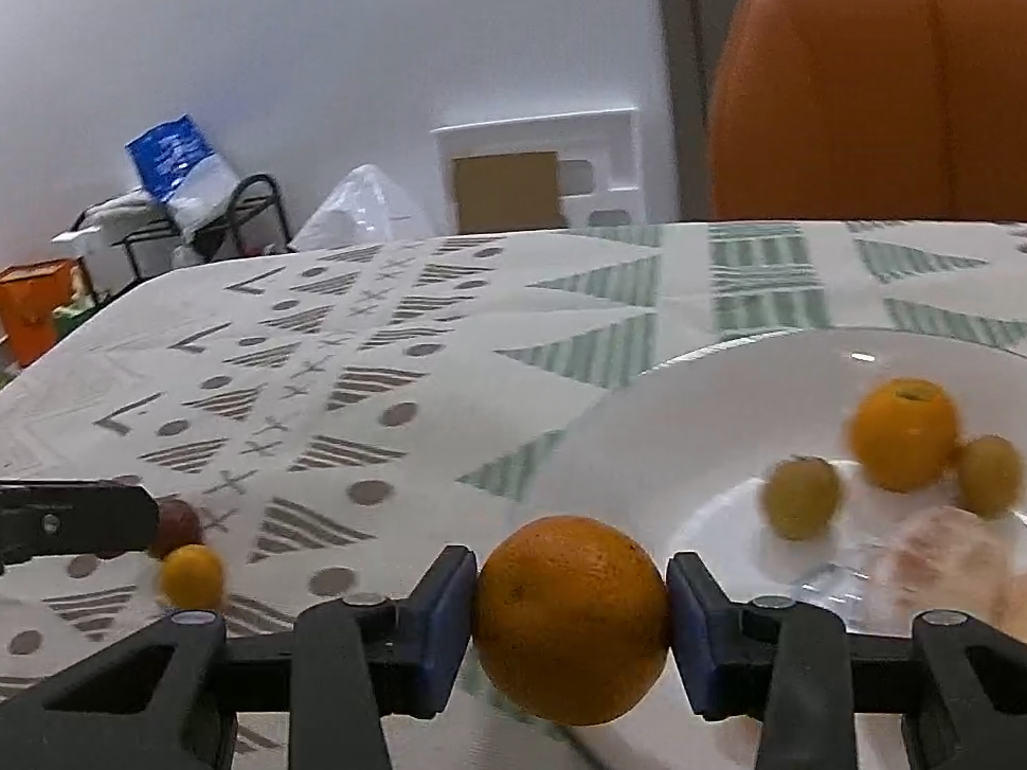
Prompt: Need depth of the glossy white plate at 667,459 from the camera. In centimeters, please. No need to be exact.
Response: 26 centimeters

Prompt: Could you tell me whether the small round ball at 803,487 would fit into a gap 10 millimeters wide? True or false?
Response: false

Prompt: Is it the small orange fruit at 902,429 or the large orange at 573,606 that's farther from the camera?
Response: the small orange fruit

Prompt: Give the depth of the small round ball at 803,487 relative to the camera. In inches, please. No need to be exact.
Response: 9 inches

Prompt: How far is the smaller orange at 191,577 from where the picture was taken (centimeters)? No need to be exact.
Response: 25 centimeters

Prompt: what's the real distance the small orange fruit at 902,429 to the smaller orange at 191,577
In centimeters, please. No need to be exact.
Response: 25 centimeters

